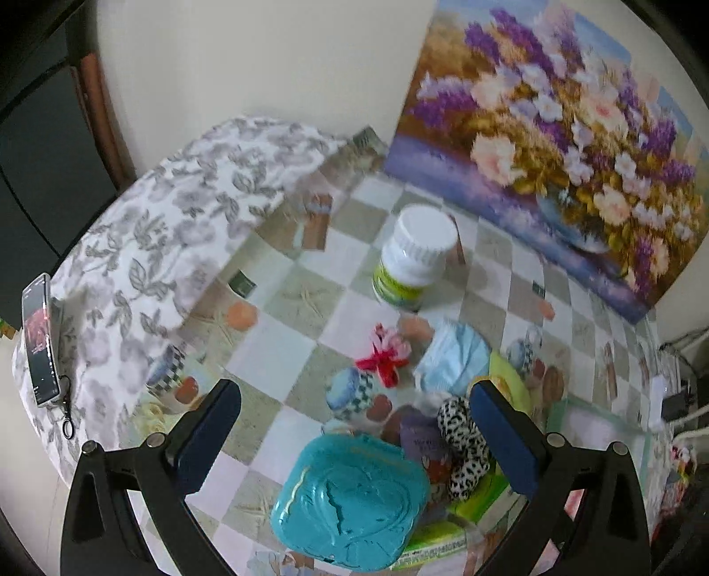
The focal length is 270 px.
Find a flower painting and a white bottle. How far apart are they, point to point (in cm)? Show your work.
Flower painting: at (530, 121), depth: about 24.6 cm
White bottle: at (412, 262), depth: about 21.4 cm
Difference in the image plane: about 28.8 cm
Depth difference = 24.6 - 21.4 = 3.2 cm
Total distance = sqrt(difference in the image plane^2 + depth difference^2) = sqrt(28.8^2 + 3.2^2) = 29.0 cm
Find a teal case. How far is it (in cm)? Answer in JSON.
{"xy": [350, 503], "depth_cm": 12.2}
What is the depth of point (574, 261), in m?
0.341
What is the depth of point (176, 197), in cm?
32.9
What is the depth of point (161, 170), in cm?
35.9
